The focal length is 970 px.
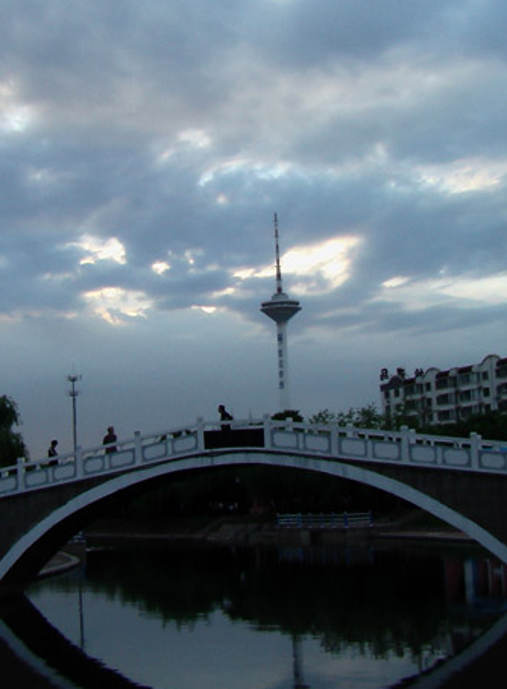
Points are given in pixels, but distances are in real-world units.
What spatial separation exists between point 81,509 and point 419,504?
8000 millimetres

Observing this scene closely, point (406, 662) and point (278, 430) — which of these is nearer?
point (406, 662)

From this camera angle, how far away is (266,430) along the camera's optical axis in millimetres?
23039

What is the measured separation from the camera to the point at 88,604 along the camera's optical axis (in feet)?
79.6

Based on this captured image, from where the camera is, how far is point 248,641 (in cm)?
1776

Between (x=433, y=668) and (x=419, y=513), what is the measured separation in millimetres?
34824

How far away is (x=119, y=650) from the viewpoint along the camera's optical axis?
17495mm

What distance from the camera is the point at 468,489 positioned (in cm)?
2128

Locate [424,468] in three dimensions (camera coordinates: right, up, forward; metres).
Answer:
(3.73, -2.71, 21.56)

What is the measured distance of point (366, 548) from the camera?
1645 inches

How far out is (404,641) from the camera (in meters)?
17.5

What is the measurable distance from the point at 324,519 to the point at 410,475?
1099 inches

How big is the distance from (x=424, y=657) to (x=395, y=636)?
7.52 feet

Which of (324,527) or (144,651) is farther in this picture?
(324,527)

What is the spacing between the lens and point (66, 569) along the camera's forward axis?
34085mm

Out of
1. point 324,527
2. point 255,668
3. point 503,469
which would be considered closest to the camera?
point 255,668

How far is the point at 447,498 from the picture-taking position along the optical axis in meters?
21.4

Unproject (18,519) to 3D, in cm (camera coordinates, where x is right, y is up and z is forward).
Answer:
(-571, -428, 2344)

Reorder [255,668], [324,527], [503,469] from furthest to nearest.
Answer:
1. [324,527]
2. [503,469]
3. [255,668]

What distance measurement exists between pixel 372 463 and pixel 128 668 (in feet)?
27.0

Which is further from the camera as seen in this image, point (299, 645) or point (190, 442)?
point (190, 442)

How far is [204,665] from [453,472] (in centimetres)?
808

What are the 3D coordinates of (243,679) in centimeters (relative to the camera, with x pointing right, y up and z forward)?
(-15, -490, 1437)
